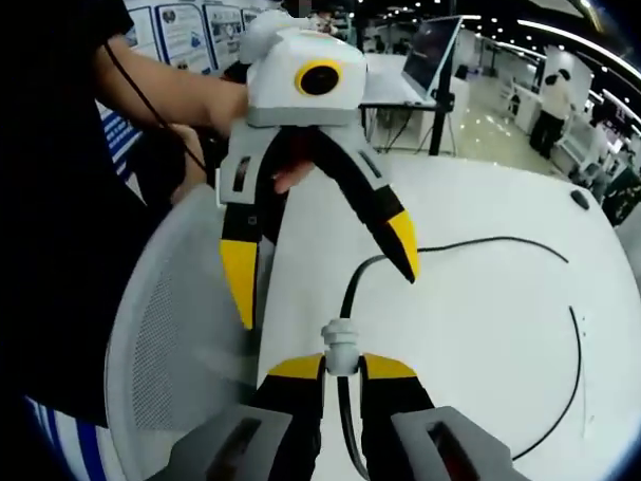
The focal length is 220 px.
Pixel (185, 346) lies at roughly 224 mm from the camera.
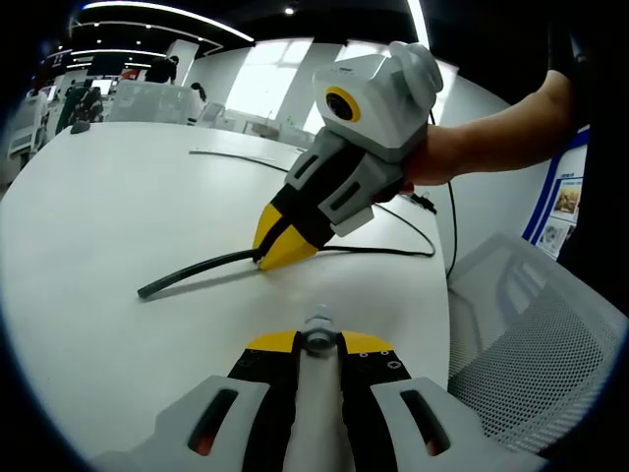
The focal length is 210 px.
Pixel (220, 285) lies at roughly 135 mm from the camera.
